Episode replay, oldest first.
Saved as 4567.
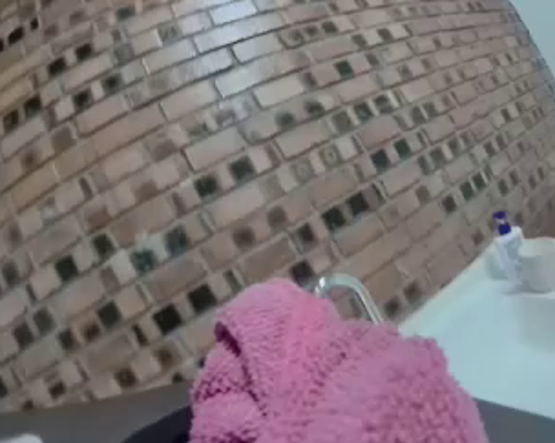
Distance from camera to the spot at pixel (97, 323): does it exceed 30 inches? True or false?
false
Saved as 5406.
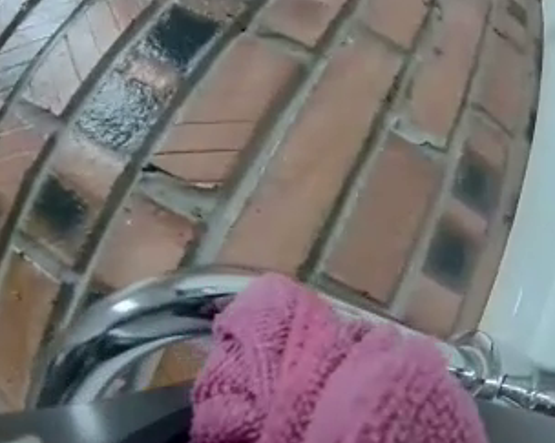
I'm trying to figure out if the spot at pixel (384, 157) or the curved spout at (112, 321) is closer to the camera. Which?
the curved spout at (112, 321)
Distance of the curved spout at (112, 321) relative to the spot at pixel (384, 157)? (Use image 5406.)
6.9 inches
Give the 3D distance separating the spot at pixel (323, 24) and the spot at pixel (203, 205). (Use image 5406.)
6.3 inches
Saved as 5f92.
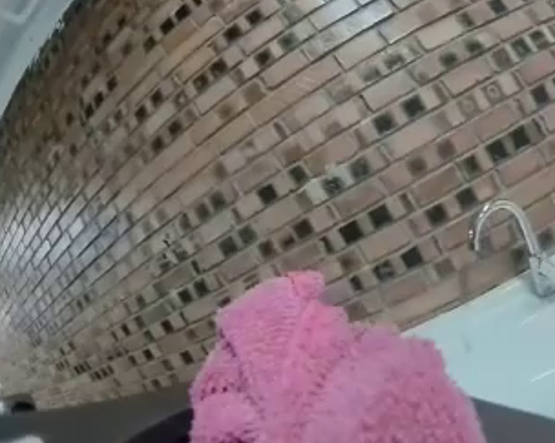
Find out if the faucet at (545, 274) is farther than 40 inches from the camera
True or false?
false
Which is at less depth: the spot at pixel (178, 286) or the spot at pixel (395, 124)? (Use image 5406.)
the spot at pixel (178, 286)
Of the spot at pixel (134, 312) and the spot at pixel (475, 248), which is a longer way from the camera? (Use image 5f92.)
the spot at pixel (134, 312)
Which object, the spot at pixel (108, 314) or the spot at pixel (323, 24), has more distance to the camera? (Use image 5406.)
the spot at pixel (323, 24)
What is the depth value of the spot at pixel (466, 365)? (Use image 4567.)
15.7 inches
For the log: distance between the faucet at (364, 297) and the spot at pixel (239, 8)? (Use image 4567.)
28.4 inches
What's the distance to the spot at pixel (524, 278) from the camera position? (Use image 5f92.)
19.5 inches
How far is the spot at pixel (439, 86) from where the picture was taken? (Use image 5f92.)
20.7 inches
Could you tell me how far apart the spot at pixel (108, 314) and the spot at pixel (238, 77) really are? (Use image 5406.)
6.1 inches
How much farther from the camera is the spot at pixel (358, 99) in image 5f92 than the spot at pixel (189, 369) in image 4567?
3.6 inches
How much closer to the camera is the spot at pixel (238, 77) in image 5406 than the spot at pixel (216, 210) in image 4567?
14.3 inches
